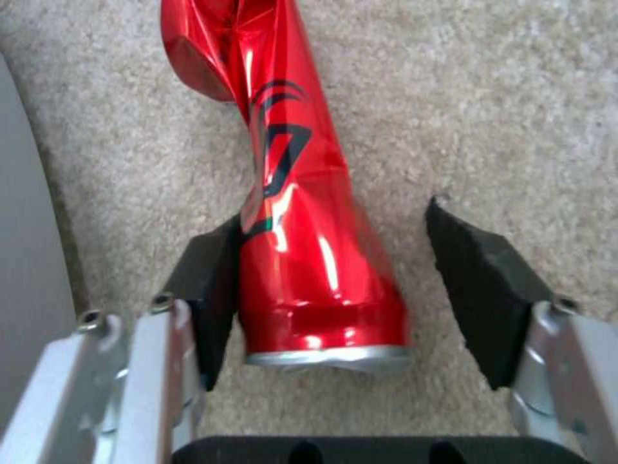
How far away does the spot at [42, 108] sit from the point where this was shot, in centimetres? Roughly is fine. The spot at [42, 108] sits about 16 cm away.
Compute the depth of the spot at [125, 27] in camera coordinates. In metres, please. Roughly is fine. 0.16 m, roughly.
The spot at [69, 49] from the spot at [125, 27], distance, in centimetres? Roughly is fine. Approximately 3 cm.
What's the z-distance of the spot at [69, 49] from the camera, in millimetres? It's roughly 162 mm from the lens.
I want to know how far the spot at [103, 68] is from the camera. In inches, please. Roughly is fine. The camera is 6 in from the spot at [103, 68].
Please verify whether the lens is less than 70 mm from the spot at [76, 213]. no
